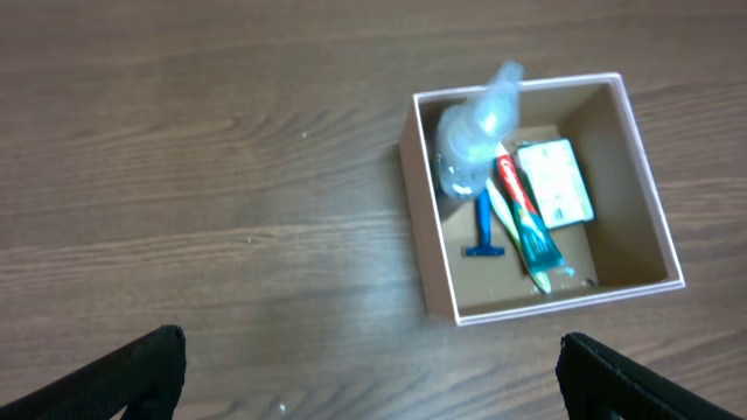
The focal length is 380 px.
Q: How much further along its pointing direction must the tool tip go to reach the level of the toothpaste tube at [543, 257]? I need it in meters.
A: 0.242
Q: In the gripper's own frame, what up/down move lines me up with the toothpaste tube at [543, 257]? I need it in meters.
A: down: 0.130
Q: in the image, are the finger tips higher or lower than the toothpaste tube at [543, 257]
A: lower
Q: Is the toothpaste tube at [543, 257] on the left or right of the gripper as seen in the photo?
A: right
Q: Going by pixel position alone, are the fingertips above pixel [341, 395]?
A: yes
